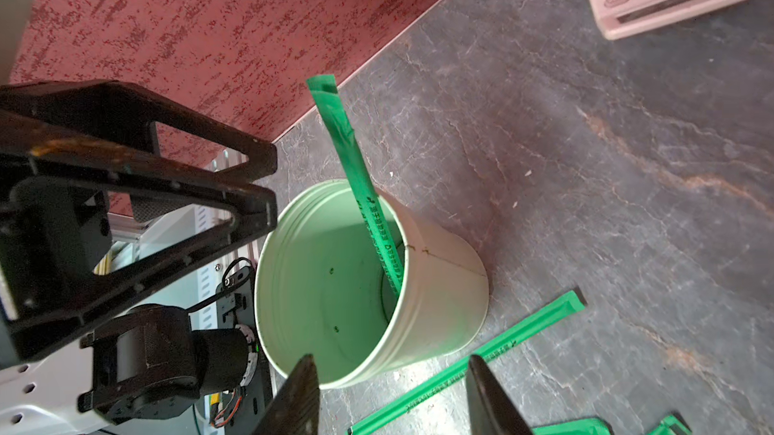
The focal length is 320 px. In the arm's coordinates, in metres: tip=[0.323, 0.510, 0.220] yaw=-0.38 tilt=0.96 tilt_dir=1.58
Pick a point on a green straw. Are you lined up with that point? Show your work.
Green straw: at (567, 305)
Going straight down, the gripper lands at: (515, 354)
Offset right in the image: about 0.043 m
Offset up in the image: about 0.033 m
Image right, in the arm's axes = (cos(yaw), sin(yaw)) = (cos(-0.38), sin(-0.38)) = (0.929, -0.371)
Image up, in the arm's axes = (-sin(yaw), cos(yaw)) = (0.371, 0.929)
Move = offset right * image right + offset up * image up = 0.043 * (0.929, -0.371) + 0.033 * (0.371, 0.929) = (0.052, 0.015) m
Goal = tip + move = (0.323, 0.510) + (0.052, 0.015) = (0.375, 0.525) m
Length of the move = sqrt(0.052^2 + 0.015^2) = 0.054 m
Lined up (within 0.02 m)? 0.054 >= 0.02, so no
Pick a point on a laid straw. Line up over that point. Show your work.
Laid straw: at (579, 433)
Going straight down, the gripper lands at: (515, 354)
Offset right in the image: about 0.036 m
Offset up in the image: about -0.045 m
Image right, in the arm's axes = (cos(yaw), sin(yaw)) = (cos(-0.38), sin(-0.38)) = (0.929, -0.371)
Image up, in the arm's axes = (-sin(yaw), cos(yaw)) = (0.371, 0.929)
Move = offset right * image right + offset up * image up = 0.036 * (0.929, -0.371) + (-0.045) * (0.371, 0.929) = (0.017, -0.055) m
Goal = tip + move = (0.323, 0.510) + (0.017, -0.055) = (0.340, 0.455) m
Length of the move = sqrt(0.017^2 + (-0.055)^2) = 0.058 m
Lined up before the move (within 0.02 m)? 0.058 >= 0.02, so no
